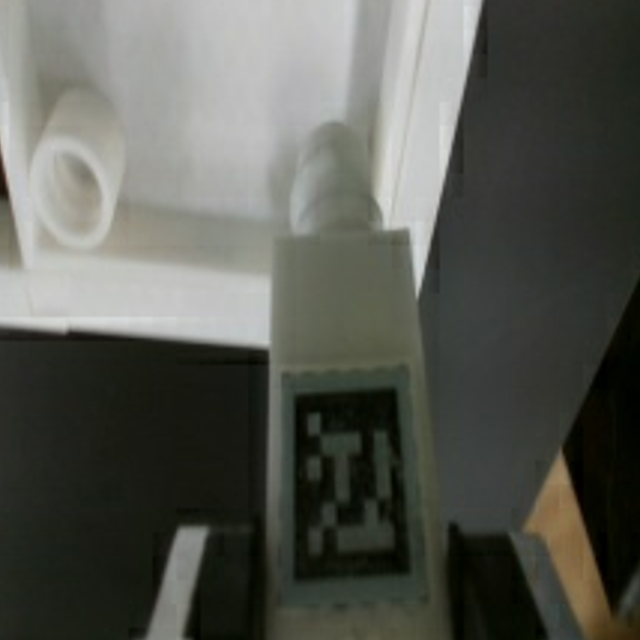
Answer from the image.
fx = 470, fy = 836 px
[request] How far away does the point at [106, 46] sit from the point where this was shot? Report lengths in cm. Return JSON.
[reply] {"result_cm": 20.4}
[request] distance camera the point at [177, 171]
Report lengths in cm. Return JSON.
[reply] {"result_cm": 23.0}
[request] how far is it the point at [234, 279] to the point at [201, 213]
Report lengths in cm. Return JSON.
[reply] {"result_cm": 3.1}
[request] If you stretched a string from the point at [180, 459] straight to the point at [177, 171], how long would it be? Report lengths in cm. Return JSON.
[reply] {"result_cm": 12.7}
